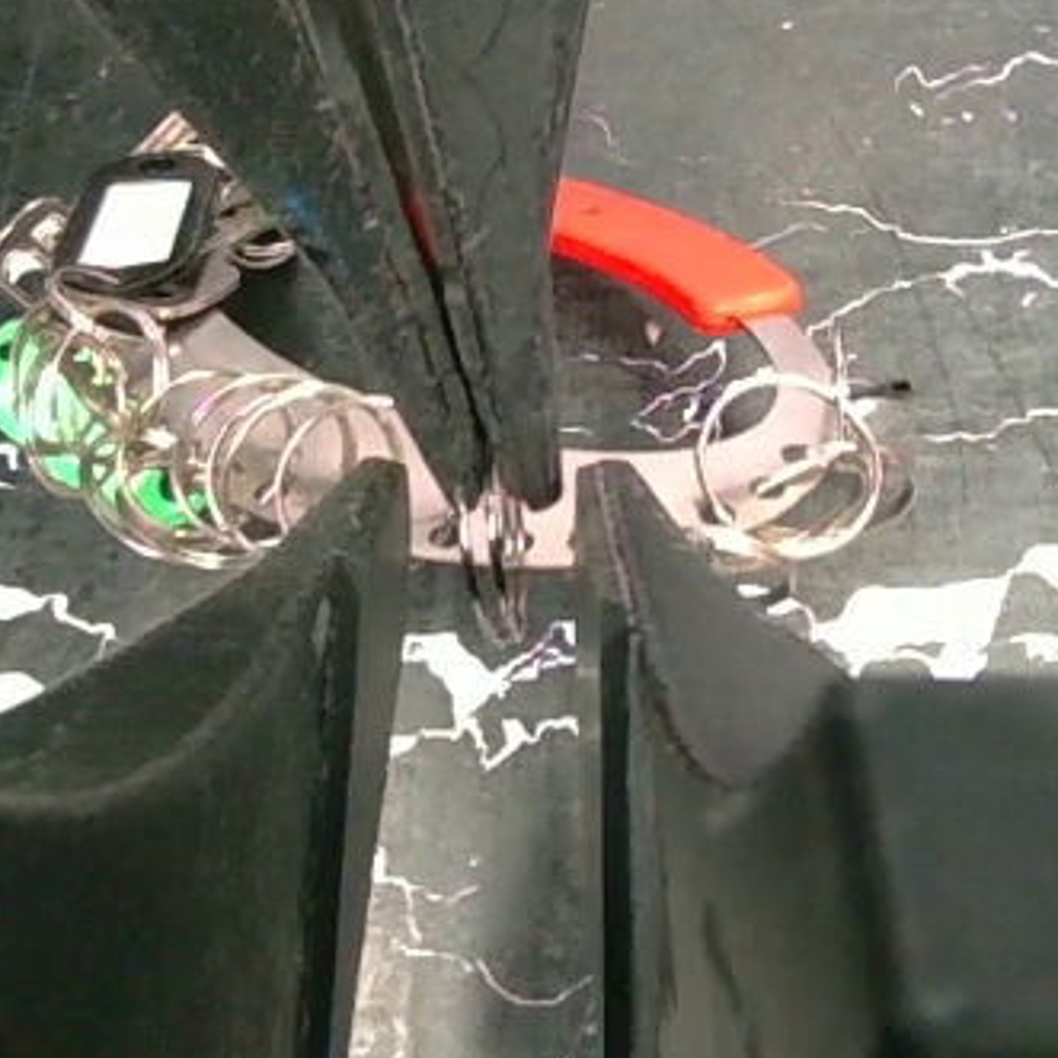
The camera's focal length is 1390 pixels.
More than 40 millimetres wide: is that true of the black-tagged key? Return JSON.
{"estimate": false}
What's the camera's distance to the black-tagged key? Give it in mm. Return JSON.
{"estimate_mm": 229}
